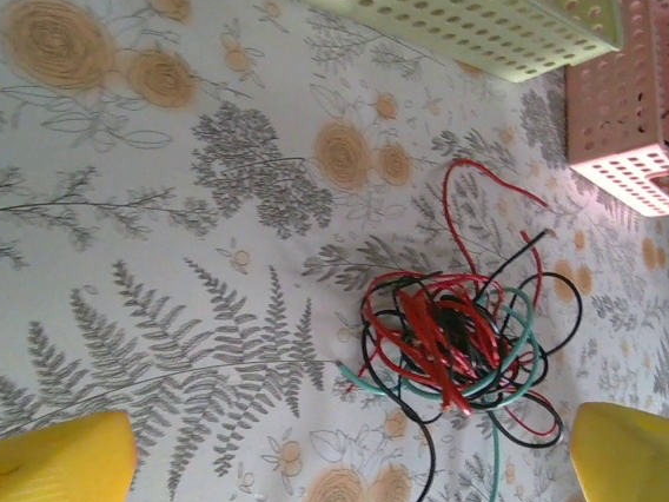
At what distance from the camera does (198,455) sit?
7.88 inches

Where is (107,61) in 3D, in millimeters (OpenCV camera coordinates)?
(-98, -81, 200)

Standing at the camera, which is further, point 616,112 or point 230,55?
point 616,112

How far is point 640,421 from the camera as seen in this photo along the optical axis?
0.079m

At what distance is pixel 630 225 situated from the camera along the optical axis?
0.521 m

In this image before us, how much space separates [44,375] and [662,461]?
19.0 centimetres

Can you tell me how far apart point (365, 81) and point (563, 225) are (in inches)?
9.83

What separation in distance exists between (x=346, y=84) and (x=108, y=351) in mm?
198

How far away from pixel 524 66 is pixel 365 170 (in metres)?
0.182

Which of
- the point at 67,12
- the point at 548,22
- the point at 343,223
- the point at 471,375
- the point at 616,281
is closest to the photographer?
the point at 67,12

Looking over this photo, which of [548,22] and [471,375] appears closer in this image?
[471,375]

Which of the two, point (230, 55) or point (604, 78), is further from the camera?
point (604, 78)

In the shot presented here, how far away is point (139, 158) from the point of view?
0.664 ft

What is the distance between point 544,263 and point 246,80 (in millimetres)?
294

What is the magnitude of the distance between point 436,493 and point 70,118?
28.5 centimetres

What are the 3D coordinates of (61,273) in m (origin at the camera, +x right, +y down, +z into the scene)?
(-0.106, 0.009, 0.179)

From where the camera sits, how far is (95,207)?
0.190m

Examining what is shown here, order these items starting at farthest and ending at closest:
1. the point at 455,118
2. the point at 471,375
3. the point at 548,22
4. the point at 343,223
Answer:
the point at 455,118 > the point at 548,22 > the point at 343,223 > the point at 471,375

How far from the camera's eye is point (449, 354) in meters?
0.233

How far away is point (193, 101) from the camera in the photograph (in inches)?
8.71

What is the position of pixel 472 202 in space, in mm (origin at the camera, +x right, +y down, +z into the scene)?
(104, -37, 344)

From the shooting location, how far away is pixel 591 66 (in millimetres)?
437

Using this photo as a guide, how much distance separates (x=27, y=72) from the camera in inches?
7.15
